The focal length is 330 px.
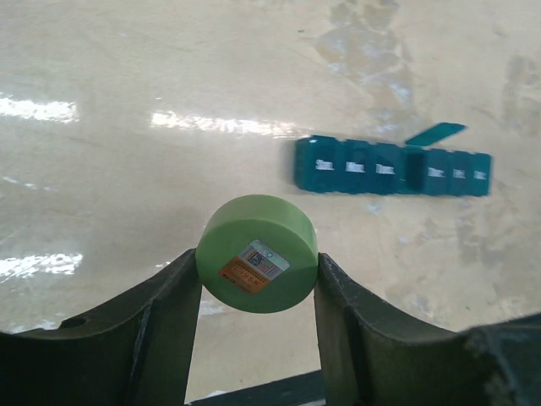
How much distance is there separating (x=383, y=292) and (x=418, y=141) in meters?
0.137

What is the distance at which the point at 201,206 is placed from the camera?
227mm

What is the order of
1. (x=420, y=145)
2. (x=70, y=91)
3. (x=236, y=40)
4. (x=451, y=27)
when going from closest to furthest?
1. (x=70, y=91)
2. (x=236, y=40)
3. (x=420, y=145)
4. (x=451, y=27)

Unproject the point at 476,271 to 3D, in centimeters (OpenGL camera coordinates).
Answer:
(21.6, -7.1, -35.1)

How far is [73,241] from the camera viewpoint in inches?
7.79

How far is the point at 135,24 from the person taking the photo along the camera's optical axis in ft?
0.653

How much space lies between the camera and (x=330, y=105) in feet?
0.849

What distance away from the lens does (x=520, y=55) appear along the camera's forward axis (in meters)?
0.342

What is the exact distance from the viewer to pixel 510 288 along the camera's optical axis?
378 mm

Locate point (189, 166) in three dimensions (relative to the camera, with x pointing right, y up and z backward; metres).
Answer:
(-0.058, 0.026, -0.221)

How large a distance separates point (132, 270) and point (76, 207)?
0.169 feet

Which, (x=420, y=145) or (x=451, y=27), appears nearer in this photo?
(x=420, y=145)

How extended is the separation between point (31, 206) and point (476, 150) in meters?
0.376

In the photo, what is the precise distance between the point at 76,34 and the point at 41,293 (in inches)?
6.04

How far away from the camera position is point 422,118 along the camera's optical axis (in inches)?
11.71

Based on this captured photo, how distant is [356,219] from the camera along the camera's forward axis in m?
0.280

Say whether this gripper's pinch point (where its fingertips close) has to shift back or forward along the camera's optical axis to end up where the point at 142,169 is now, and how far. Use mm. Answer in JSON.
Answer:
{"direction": "forward", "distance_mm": 61}

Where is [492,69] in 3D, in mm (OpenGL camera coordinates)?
(218, 137, -328)

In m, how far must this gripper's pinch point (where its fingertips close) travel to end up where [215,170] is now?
0.099

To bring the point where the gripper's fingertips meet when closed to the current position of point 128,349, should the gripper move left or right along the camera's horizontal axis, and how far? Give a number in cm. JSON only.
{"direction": "left", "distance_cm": 2.4}

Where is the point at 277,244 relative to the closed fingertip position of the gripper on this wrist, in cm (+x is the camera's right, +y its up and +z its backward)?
(0.9, 1.0, 2.6)

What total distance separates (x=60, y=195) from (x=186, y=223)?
7.6cm

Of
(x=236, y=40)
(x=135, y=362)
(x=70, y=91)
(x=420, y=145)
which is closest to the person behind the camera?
(x=135, y=362)

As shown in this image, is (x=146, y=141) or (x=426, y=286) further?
(x=426, y=286)

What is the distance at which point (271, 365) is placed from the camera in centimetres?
26.2

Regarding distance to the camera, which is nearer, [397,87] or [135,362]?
[135,362]
